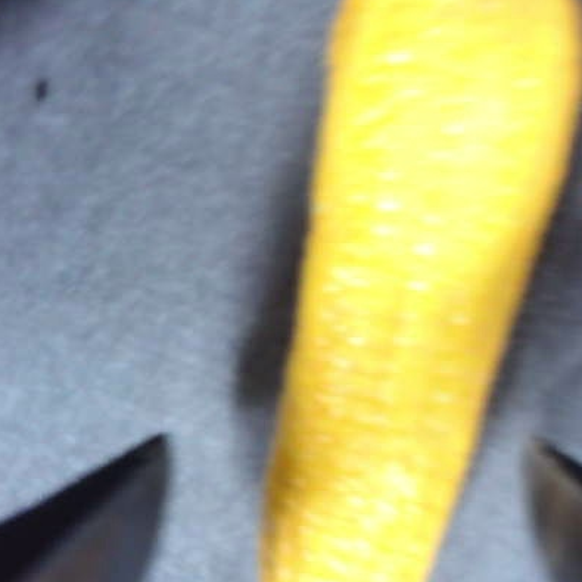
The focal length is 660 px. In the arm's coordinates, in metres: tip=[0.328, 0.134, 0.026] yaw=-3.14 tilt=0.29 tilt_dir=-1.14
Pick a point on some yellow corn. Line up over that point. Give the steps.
Yellow corn: at (456, 81)
Spot straight below the gripper: (357, 451)
Offset right in the picture ≈ 0.016 m
Offset up in the picture ≈ 0.066 m
Picture right, in the arm's axes = (cos(yaw), sin(yaw)) = (cos(-3.14), sin(-3.14)) = (-1.000, -0.002)
Picture up, in the arm's axes = (-sin(yaw), cos(yaw)) = (0.002, -1.000)
Move = offset right × picture right + offset up × picture up = 0.016 × (-1.000, -0.002) + 0.066 × (0.002, -1.000) = (-0.016, -0.066) m
Target = tip + move = (0.328, 0.134) + (-0.016, -0.066) = (0.312, 0.068) m
Length of the move = √((-0.016)² + (-0.066)²) = 0.068 m
Lined up before moving (within 0.02 m)? 0.068 ≥ 0.02, so no
